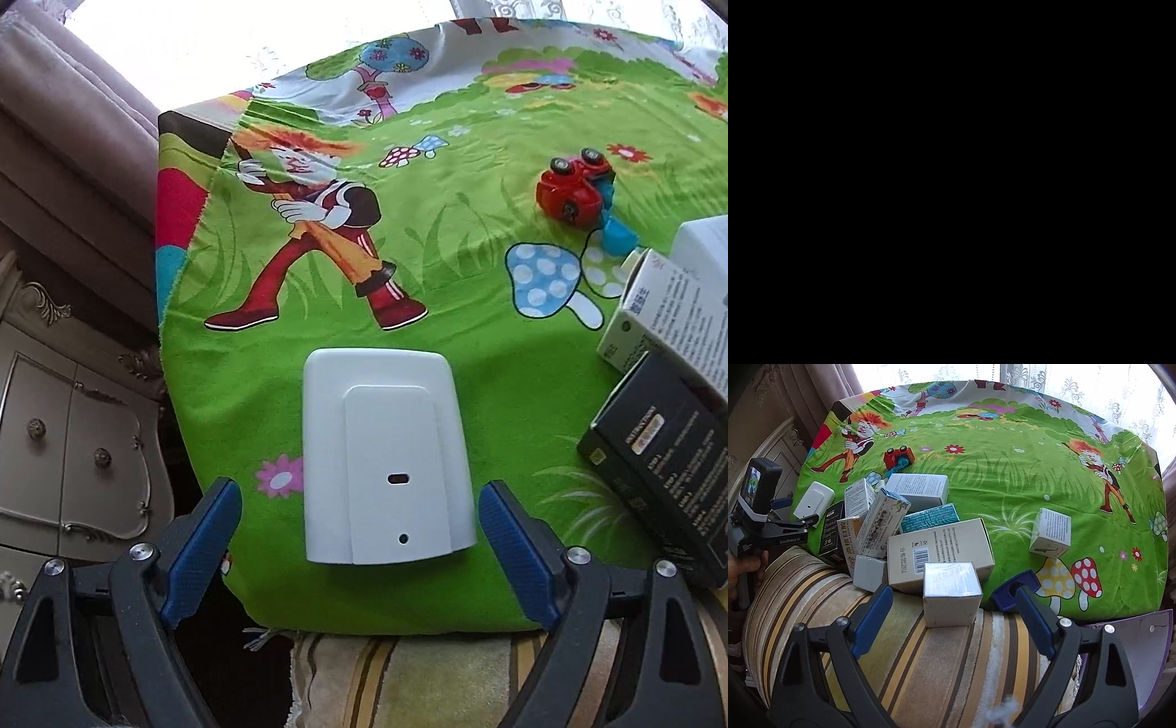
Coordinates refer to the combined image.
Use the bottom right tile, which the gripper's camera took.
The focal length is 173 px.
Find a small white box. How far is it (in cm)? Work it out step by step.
Pixel: (951, 594)
Edges: (922, 595), (982, 595)
Size in the image = 982 - 922 = 60 px
Physical size ≈ 3.9 cm
Distance = focal length * physical size / size in the image = 173 * 3.9 / 60 = 11.2 cm
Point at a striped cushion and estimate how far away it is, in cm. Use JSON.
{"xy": [924, 658], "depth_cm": 10.2}
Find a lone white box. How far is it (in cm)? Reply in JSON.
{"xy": [1050, 533], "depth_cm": 16.4}
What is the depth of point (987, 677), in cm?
9.0
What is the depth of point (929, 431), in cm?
34.4
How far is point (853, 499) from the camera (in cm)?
20.6
